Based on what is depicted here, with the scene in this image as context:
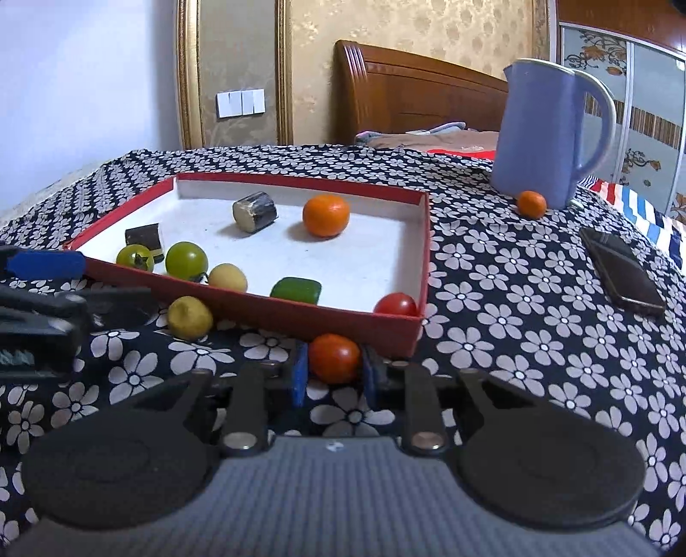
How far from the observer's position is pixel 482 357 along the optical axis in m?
0.173

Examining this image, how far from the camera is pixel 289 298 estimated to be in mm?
187

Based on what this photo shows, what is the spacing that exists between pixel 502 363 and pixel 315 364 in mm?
114

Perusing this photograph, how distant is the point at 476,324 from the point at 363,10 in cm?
147.3

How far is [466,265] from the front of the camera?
0.263 metres

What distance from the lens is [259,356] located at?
0.598ft

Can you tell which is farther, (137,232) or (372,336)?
(137,232)

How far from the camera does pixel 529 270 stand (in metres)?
0.258

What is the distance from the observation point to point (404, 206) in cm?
32.1

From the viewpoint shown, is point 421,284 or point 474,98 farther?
point 474,98

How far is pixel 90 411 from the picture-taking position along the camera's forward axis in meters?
0.127

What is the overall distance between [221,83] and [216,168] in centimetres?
61.3

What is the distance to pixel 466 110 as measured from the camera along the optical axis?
60.41 inches

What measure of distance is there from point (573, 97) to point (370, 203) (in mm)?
371

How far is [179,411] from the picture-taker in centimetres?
6.3

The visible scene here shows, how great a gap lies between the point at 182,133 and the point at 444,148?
0.953 metres

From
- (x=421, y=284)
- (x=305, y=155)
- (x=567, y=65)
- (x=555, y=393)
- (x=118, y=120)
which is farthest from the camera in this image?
(x=567, y=65)

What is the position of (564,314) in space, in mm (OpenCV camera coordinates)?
(186, 35, 207)

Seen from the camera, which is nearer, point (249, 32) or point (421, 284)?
point (421, 284)

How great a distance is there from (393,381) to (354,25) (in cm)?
148.1

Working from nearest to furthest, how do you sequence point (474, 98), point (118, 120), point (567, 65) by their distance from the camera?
1. point (118, 120)
2. point (474, 98)
3. point (567, 65)

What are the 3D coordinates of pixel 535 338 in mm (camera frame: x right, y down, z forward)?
(141, 47, 187)

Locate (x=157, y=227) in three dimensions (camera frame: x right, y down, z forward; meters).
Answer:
(-0.158, -0.039, 0.255)
